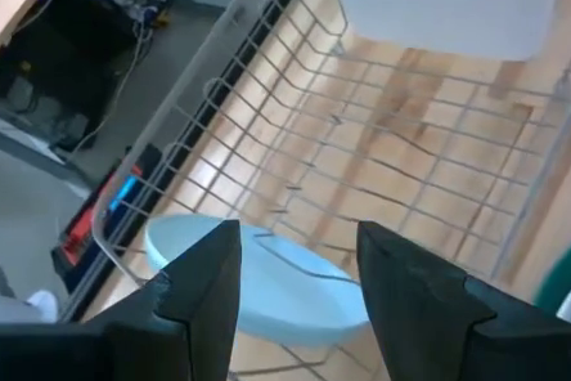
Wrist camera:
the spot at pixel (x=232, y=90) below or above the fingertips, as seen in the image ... Above
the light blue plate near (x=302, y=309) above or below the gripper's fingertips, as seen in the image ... Below
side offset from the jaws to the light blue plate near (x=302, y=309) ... 0.016 m to the right
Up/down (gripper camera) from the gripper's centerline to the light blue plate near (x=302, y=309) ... Down
